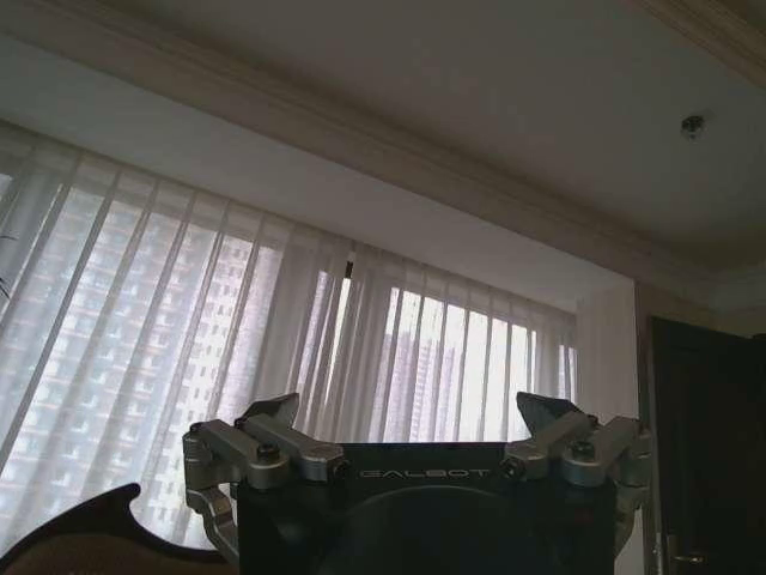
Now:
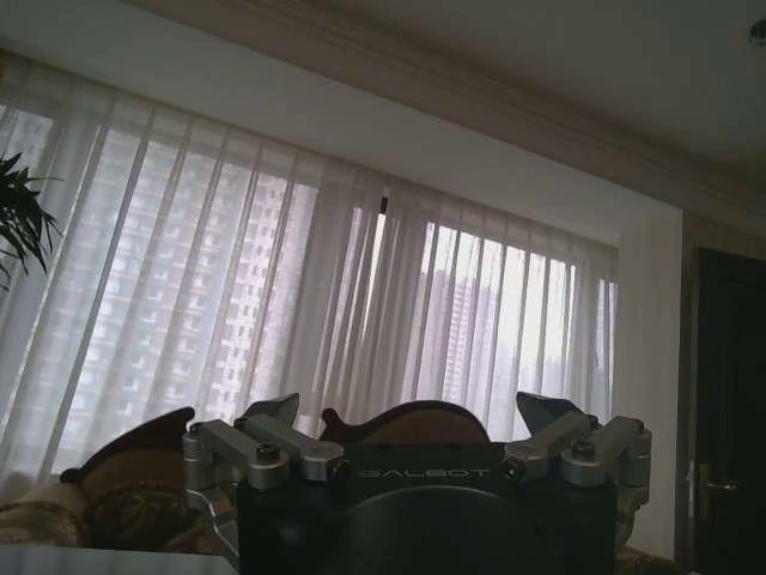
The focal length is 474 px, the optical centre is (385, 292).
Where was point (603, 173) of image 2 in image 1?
[560, 243]
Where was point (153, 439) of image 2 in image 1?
[91, 515]
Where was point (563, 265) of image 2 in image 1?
[524, 330]
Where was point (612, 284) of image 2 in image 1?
[571, 349]
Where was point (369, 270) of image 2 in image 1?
[333, 333]
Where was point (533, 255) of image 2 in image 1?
[495, 320]
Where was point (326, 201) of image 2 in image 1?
[291, 265]
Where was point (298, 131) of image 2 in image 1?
[266, 194]
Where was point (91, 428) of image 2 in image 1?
[21, 502]
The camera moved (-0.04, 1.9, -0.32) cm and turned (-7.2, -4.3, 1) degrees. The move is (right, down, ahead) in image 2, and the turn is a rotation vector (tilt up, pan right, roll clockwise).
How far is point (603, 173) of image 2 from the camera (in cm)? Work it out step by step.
Same point in image 1: (560, 243)
Lens distortion: small
Corrected for the turn = (560, 243) rotated by (7.2, 4.3, -1) degrees = (605, 176)
Parallax in y = 176 - 173 = 3 px, too small to triangulate
Depth by eye ≈ 222.7 cm
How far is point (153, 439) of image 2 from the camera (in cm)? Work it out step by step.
Same point in image 1: (91, 515)
Lens distortion: small
Corrected for the turn = (91, 515) rotated by (7.2, 4.3, -1) degrees = (154, 443)
Parallax in y = 443 - 439 = 4 px, too small to triangulate
Depth by eye ≈ 168.7 cm
